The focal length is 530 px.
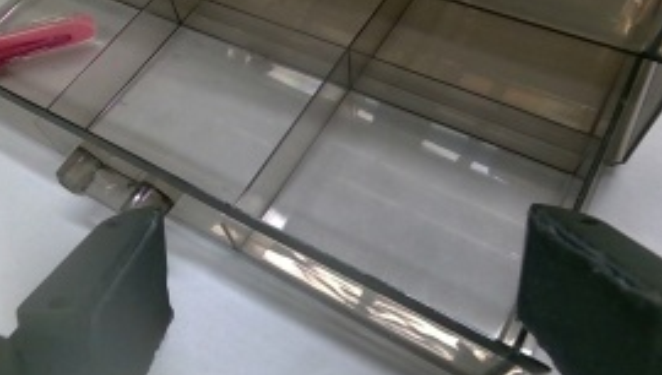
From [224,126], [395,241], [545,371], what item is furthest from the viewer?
[224,126]

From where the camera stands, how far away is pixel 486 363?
12.0cm

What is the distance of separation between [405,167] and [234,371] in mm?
75

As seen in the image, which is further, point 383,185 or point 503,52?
point 503,52

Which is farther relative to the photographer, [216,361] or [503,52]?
[503,52]

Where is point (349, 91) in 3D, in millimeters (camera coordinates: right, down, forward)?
(6, -31, 176)

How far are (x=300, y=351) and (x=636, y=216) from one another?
97 millimetres

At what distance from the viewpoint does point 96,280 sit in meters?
0.069

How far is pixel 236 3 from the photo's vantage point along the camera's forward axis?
0.197 m

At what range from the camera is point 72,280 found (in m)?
0.069

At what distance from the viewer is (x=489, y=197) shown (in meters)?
0.153

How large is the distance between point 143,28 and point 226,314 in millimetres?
121

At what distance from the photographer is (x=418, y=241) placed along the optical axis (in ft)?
0.483

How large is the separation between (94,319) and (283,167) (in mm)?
103

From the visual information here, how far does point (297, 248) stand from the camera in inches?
4.59

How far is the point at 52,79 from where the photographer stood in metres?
0.188

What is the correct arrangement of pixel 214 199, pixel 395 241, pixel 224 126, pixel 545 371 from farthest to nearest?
pixel 224 126 → pixel 395 241 → pixel 214 199 → pixel 545 371

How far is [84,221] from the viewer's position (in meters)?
0.156

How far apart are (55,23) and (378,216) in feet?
0.444

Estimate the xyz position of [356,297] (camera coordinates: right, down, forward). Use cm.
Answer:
(0.7, 2.9, 13.9)

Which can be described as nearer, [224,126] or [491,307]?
[491,307]

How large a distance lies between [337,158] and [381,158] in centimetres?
1.3

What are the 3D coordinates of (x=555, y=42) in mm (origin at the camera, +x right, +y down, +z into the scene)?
(73, -47, 180)
